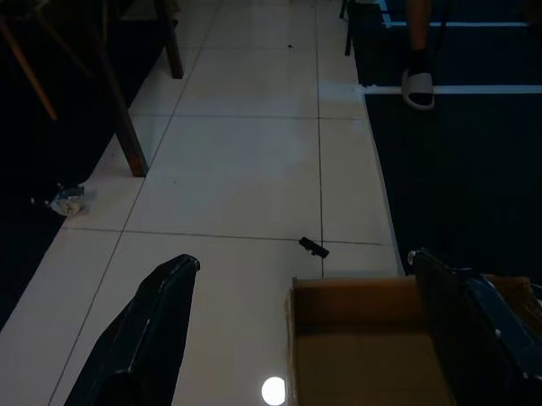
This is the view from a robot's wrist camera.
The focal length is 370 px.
Prompt: Estimate the depth separation of the surface at x=163, y=191 relative to the surface at x=36, y=278. Give it in cm. No need to be exact. Spell it out.
Response: Seventeen centimetres

Prompt: Depth estimate for the surface at x=387, y=194, please. Give it in cm. No need to be exact. Spell it out.
Response: One hundred four centimetres

Prompt: does the camera sit more than 47 centimetres from the surface at x=272, y=176
(yes/no)
Response: Yes

Prompt: Depth reading at the surface at x=260, y=218? Give it in cm. No need to be exact. Spell it out.
Response: Ninety-nine centimetres

Prompt: what is distance of the surface at x=218, y=176 to the camera
Give it in cm. No need to be exact. Spell it out.
Response: One hundred ten centimetres

